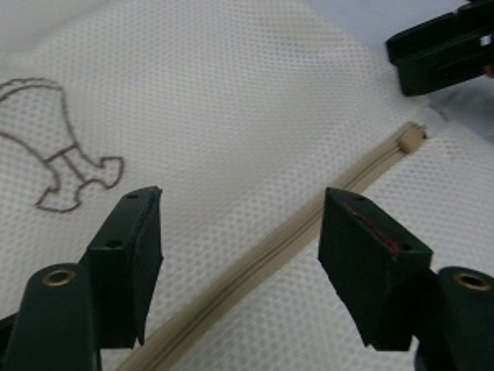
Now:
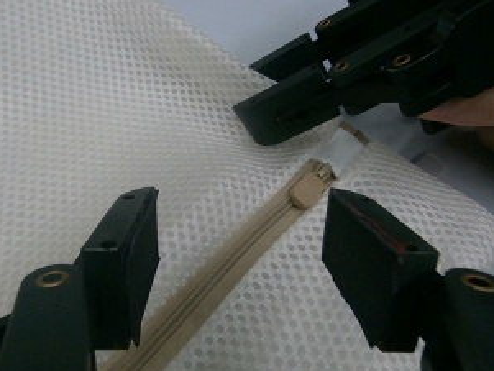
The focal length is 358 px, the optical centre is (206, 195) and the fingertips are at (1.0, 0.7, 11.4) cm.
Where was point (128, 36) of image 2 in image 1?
[261, 23]
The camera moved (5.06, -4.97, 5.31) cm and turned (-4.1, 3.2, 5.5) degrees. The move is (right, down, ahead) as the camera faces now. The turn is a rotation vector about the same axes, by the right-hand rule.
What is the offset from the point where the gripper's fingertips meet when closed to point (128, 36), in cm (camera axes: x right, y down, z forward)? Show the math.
In image 1: (261, 23)
Lens distortion: small
With the camera's turn undone = (261, 23) rotated by (4.1, -3.2, -5.5) degrees = (224, -12)
Disparity in x = 224 − 128 = 96 px
Pixels from centre = 224 − 206 = 18 px
Depth = (focal length × move right − pixels from centre × move ahead) / disparity = (358 × 5.06 − 18 × 5.31) / 96 = (1811.48 − 95.58) / 96 = 1715.9 / 96 = 17.9 cm
Right of the camera = (x − centre x) × depth / focal length = (128 − 206) × 17.9 / 358 = -3.9 cm
Down from the camera = (y − centre y) × depth / focal length = (36 − 195) × 17.9 / 358 = -8.0 cm
Offset = (right, down, depth) − fingertips = (-3.9, -8.0, 17.9) − (1.0, 0.7, 11.4) = (-4.9, -8.7, 6.5) cm
If I closed now, would that point be between the fingertips? no
